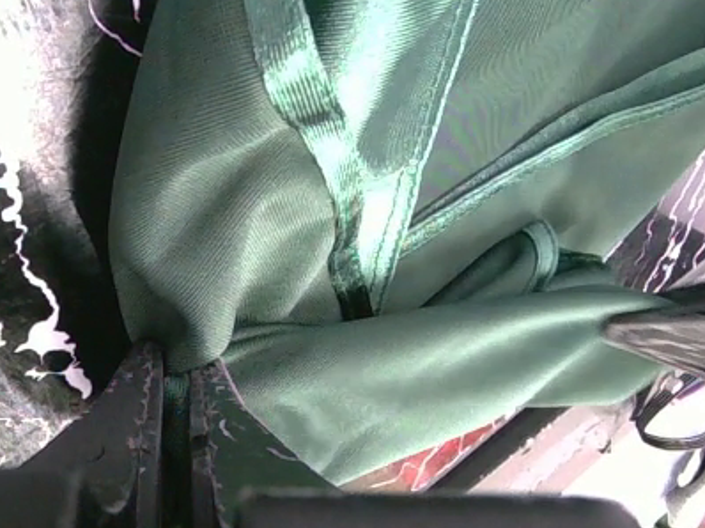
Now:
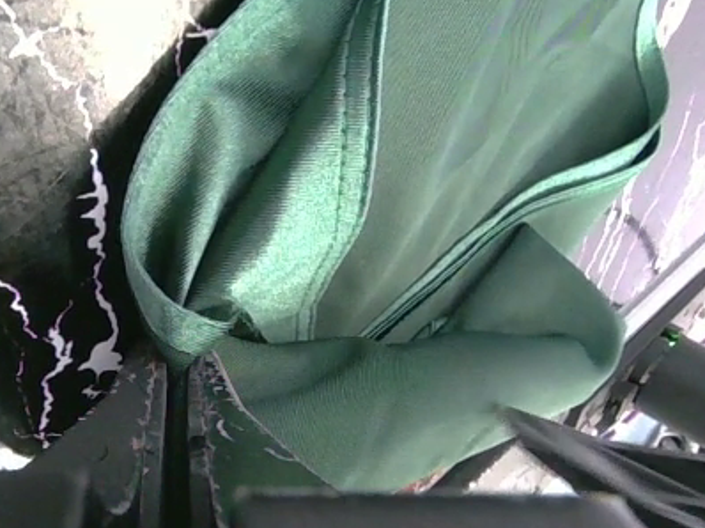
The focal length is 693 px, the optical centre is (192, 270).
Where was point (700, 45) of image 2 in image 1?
out of view
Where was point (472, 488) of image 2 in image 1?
[528, 446]
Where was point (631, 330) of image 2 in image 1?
out of view
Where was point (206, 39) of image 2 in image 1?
out of view
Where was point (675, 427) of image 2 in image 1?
out of view
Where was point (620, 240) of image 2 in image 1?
out of view
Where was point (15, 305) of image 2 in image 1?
out of view
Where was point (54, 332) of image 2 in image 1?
out of view
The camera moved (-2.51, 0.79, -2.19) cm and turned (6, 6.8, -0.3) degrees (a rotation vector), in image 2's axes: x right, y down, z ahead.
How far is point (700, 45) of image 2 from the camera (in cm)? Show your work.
Same point in image 1: out of view, so can't triangulate
Estimated depth ≈ 29.7 cm
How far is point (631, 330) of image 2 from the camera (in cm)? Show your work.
Same point in image 1: out of view, so can't triangulate
Estimated depth ≈ 46.5 cm
